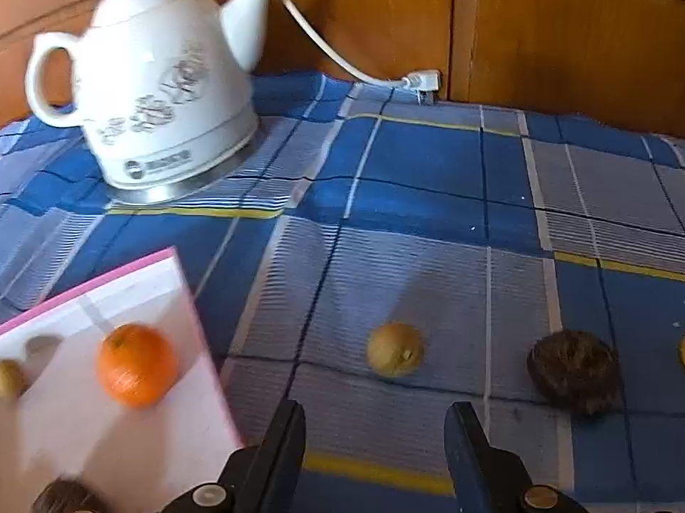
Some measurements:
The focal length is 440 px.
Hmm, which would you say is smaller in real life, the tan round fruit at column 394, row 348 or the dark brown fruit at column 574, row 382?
The tan round fruit
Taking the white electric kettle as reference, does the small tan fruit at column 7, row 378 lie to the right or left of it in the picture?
Left
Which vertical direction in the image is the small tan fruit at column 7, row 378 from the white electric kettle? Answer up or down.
Down
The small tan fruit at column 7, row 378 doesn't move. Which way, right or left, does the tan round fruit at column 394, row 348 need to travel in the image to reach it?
Left
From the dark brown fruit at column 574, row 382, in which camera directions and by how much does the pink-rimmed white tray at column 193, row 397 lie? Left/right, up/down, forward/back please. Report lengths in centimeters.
Left by 18.1 cm, down by 1.0 cm, forward by 1.7 cm
